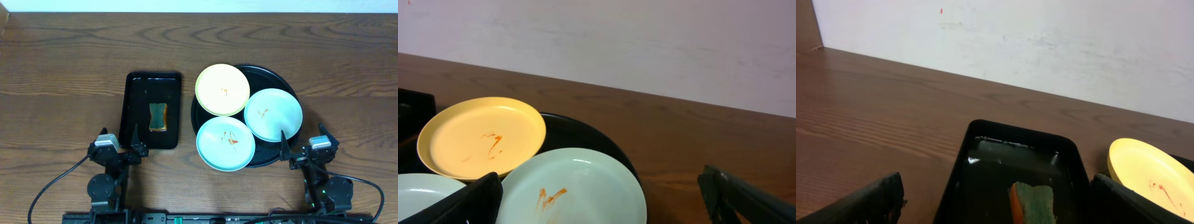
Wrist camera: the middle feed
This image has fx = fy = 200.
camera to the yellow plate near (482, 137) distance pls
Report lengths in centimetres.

Somewhere near 33.3 cm.

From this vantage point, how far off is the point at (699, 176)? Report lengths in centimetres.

It's about 9.7 cm away.

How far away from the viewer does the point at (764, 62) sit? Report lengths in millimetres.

Depth: 522 mm.

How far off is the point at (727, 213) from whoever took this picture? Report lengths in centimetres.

Maybe 8.1 cm.

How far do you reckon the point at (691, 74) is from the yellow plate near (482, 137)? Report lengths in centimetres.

Looks like 52.8 cm.

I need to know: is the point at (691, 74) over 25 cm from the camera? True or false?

true

